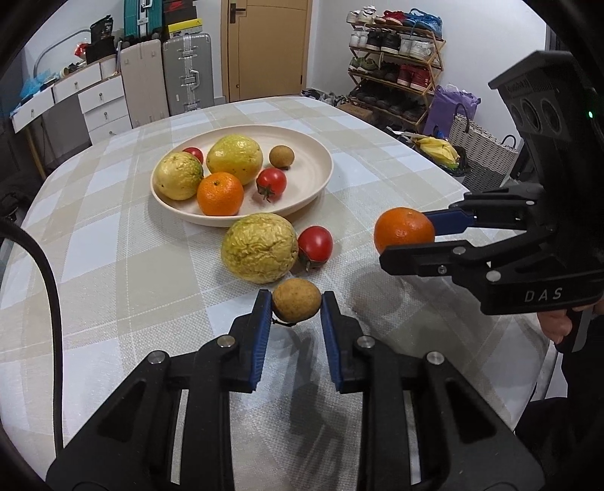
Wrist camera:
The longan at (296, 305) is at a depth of 118 millimetres.
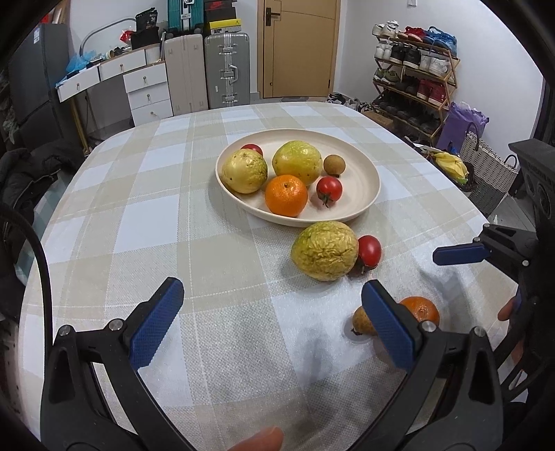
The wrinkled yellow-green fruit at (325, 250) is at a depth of 166 millimetres.
